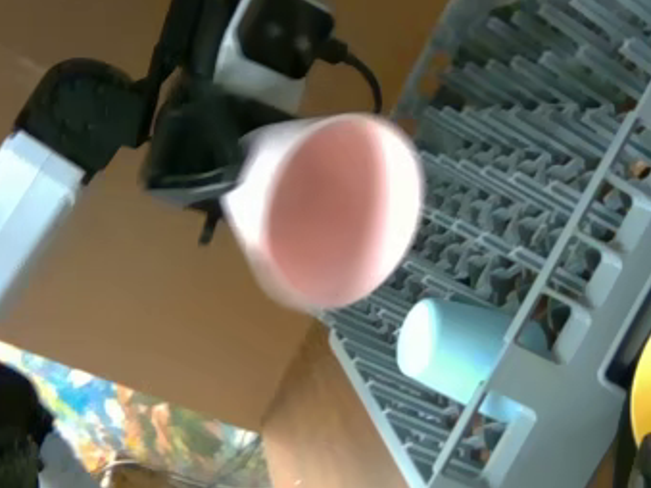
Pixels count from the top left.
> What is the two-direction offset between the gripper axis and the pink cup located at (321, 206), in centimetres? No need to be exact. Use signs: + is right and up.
(-1, -4)
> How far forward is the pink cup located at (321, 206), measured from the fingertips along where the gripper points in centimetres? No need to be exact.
21
